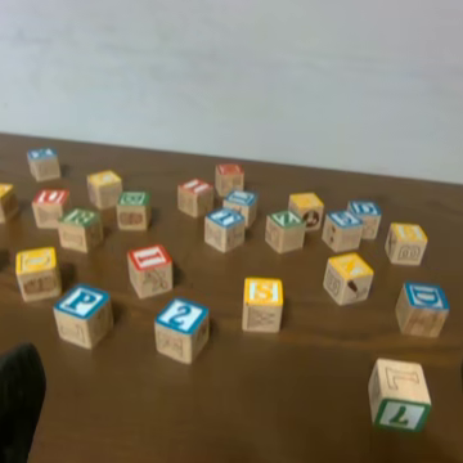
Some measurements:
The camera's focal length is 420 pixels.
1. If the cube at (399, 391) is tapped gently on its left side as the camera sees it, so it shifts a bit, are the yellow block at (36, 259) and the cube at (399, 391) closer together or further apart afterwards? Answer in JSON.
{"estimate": "further apart"}
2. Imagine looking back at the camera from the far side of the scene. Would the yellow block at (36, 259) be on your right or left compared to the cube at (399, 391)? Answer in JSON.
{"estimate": "right"}
